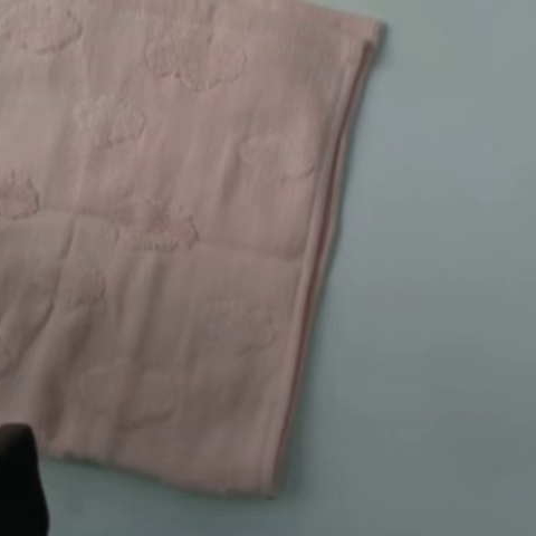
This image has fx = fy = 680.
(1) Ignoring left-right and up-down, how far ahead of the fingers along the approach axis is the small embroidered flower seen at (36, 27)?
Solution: 0.292 metres
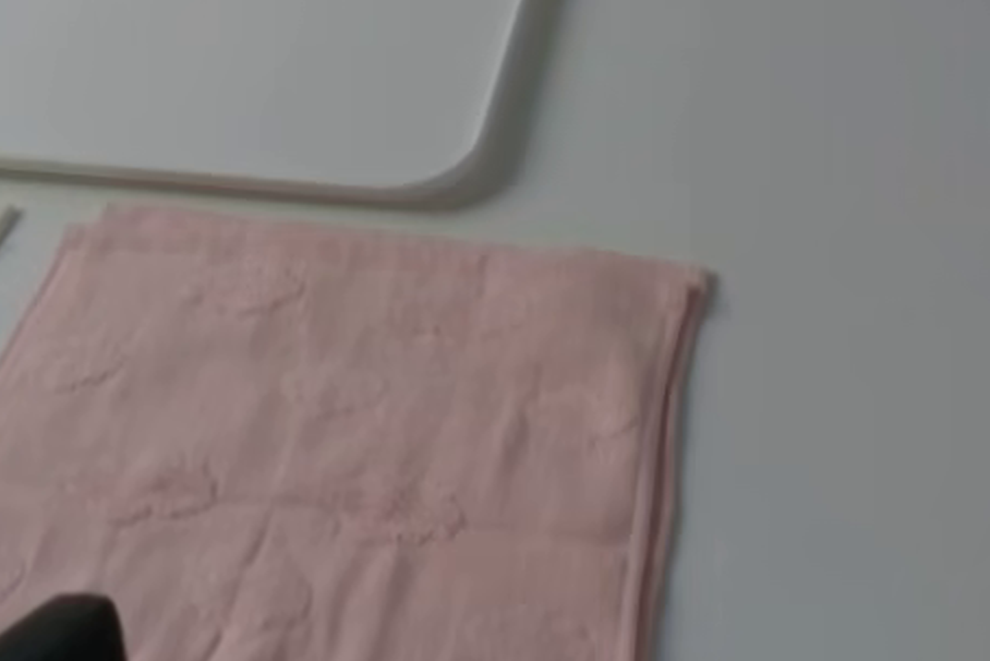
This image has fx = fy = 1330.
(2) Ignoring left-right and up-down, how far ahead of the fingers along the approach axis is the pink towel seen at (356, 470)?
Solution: 0.289 metres
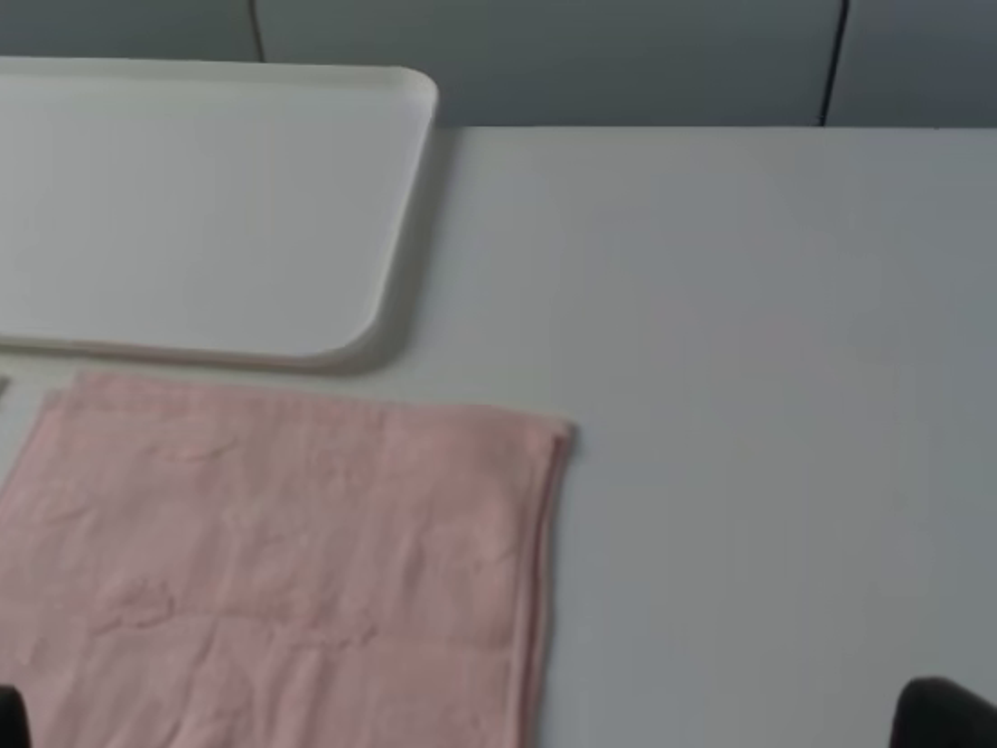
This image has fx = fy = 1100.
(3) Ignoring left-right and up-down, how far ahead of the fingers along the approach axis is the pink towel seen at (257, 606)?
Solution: 0.283 metres
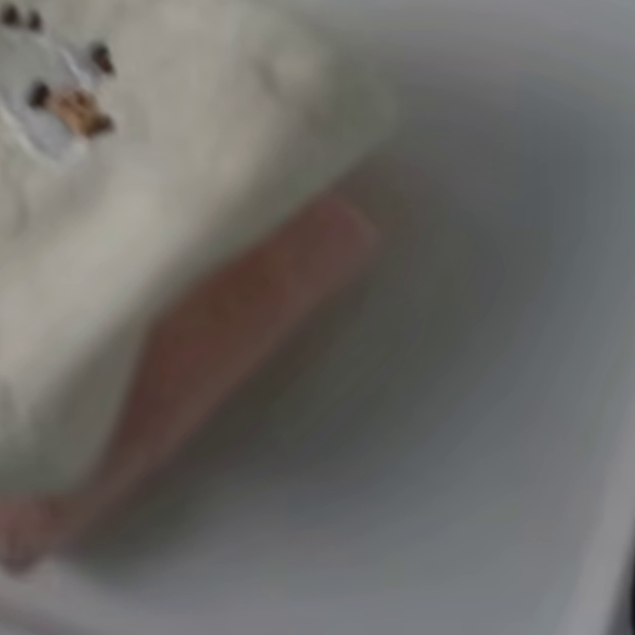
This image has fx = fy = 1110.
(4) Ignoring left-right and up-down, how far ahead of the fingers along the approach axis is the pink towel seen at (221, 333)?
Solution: 0.150 metres
